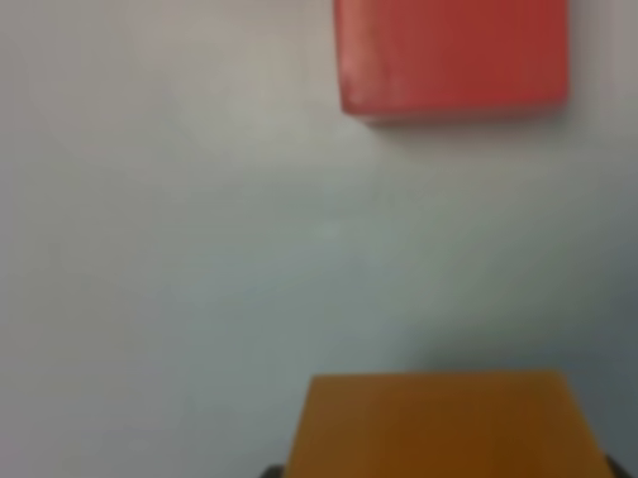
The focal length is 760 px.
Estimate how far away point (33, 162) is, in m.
0.175
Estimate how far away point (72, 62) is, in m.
0.171
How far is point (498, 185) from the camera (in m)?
0.175
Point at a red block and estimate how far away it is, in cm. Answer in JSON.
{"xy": [450, 57], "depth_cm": 13.3}
